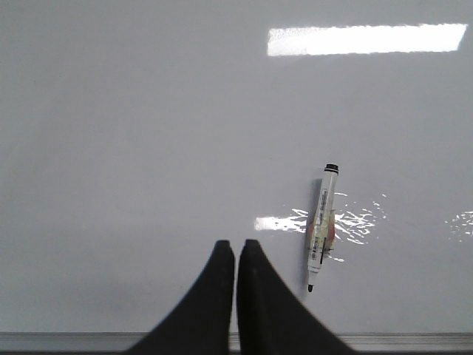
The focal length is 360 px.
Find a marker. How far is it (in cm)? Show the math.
Position in the image: (319, 236)
Opposite edges: (311, 291), (330, 164)
Span in pixels = √((330 - 311)² + (291 - 164)²) = 128 px
Real span ≈ 13.6 cm
Depth = focal length × real span / span in pixels = 360 × 13.6 / 128 = 38.2 cm
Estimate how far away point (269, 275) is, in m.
0.09
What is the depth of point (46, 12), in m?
0.45
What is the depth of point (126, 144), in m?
0.42
